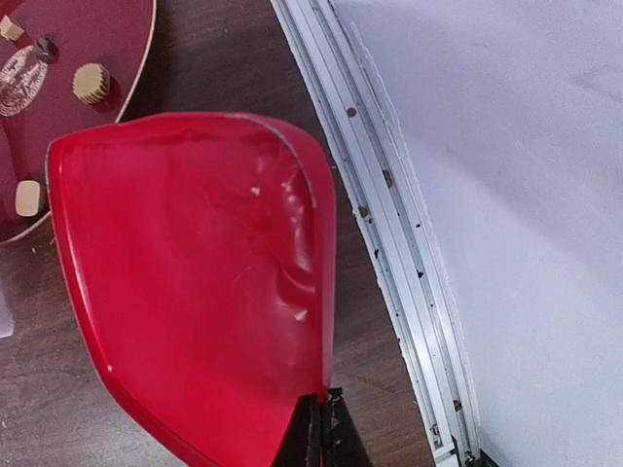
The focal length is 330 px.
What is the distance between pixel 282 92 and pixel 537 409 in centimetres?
29.7

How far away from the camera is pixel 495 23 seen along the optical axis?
0.393ft

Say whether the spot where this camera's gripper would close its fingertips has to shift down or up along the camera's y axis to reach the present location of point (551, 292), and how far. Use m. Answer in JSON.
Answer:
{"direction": "up", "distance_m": 0.021}

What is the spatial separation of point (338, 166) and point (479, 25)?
0.132m

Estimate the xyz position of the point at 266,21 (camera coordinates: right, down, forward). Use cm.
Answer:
(-4.0, -16.6, 22.4)

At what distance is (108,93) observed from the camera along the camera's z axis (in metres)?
0.202

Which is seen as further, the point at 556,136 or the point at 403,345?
the point at 403,345

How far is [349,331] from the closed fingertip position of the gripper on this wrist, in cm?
13.5

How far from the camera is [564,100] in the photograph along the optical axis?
10.4 centimetres

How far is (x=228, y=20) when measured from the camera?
0.220m

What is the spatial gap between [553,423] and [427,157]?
219mm

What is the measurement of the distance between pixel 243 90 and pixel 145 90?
0.077 m

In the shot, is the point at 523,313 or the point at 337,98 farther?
the point at 337,98

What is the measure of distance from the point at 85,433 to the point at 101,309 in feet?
0.413

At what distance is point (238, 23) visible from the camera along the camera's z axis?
0.221 metres

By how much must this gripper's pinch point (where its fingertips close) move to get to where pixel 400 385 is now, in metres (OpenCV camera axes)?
(0.063, 0.063, 0.136)

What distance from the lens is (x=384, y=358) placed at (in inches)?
8.95

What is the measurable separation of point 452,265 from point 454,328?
69 mm

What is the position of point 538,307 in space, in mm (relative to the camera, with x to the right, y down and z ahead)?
(133, 46, 163)

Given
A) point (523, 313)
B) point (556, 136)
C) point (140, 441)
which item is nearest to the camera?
point (556, 136)

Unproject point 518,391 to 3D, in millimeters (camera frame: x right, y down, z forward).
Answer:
(156, 123, 201)

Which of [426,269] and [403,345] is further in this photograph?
[426,269]

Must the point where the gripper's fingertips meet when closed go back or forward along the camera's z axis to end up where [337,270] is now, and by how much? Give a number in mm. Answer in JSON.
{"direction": "forward", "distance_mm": 133}

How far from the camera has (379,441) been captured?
0.225 m

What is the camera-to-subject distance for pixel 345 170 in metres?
0.232

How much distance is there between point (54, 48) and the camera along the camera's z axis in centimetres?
19.6

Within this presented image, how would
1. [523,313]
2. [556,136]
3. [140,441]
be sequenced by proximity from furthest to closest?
1. [140,441]
2. [523,313]
3. [556,136]
